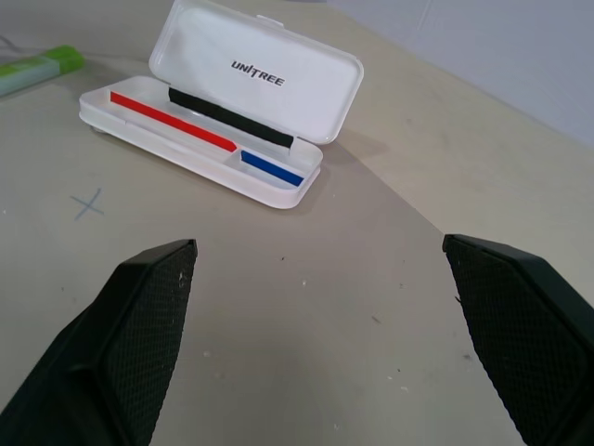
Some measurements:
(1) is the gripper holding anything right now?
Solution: No, nothing between the jaws
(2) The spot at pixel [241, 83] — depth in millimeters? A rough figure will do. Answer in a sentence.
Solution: It's roughly 318 millimeters from the lens.
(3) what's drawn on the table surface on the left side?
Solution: A blue X-shaped pen mark
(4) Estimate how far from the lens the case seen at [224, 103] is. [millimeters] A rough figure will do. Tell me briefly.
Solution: Somewhere near 318 millimeters.
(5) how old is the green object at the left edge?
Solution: Can't tell from the photo
